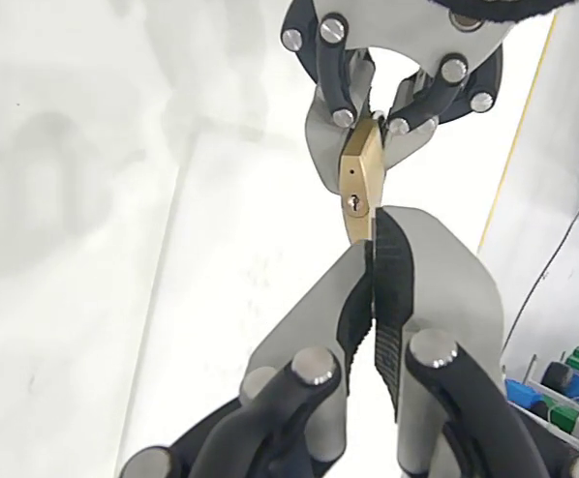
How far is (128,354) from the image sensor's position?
0.904ft

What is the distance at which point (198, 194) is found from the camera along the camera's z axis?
269 millimetres

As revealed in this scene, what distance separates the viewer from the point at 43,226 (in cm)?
22.7

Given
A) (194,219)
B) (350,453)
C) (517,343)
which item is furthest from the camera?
(517,343)

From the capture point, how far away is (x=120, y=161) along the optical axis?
238mm

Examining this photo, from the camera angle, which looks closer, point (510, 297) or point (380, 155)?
point (380, 155)

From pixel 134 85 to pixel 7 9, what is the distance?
5.8 cm

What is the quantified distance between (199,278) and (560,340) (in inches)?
173.67

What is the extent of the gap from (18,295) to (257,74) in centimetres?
16.9

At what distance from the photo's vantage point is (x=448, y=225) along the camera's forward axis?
45.3 centimetres

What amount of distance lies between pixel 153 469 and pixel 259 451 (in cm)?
1.7

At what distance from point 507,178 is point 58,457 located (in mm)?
2249

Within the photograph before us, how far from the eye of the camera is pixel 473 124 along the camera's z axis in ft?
1.37

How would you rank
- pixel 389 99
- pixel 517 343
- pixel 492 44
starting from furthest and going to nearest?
pixel 517 343, pixel 389 99, pixel 492 44

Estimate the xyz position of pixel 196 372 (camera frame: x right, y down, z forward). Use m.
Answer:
(-0.059, 0.087, 0.308)

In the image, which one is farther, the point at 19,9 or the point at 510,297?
the point at 510,297

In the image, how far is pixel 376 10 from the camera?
0.15 metres

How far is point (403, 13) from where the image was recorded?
0.15m

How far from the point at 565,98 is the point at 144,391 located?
8.725ft

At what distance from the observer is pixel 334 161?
190mm

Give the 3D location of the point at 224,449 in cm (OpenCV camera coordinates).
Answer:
(-1.0, 3.3, 7.2)

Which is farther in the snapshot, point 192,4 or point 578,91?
point 578,91

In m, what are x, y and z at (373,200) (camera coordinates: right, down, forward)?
(0.037, -0.016, 0.191)
